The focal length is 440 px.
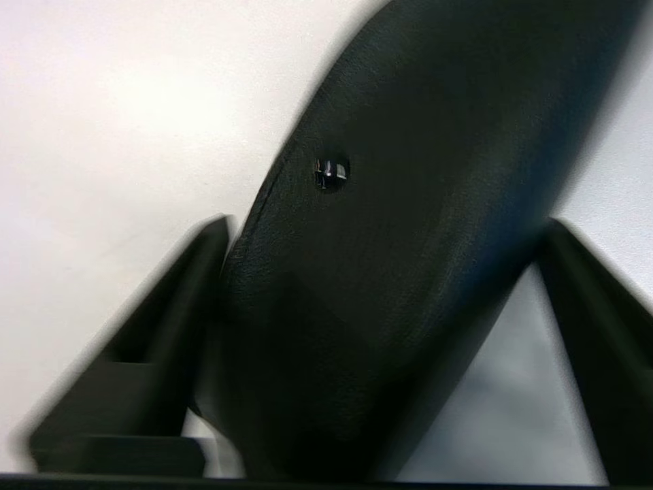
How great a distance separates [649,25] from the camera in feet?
0.480

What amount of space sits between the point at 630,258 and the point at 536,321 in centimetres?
3.5

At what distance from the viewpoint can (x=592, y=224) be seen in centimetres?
14.0

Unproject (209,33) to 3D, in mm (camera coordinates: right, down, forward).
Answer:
(-51, -92, 192)

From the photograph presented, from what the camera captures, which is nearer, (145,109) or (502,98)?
(502,98)

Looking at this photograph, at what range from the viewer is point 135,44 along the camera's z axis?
0.200 meters

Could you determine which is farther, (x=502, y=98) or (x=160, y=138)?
(x=160, y=138)

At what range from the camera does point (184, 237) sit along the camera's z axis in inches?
6.88

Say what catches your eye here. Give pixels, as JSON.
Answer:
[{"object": "glasses case", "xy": [390, 259]}]

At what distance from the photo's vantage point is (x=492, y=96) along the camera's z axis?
109 millimetres

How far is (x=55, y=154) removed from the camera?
19.8 centimetres

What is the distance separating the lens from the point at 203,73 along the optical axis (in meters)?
0.188

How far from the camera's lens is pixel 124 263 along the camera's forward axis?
0.179m

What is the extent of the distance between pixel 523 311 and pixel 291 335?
7.7 cm

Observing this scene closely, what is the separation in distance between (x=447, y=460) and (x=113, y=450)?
0.107 meters

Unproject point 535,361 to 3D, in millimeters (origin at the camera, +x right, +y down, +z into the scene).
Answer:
(66, 37, 136)

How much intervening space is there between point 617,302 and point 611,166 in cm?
6.8
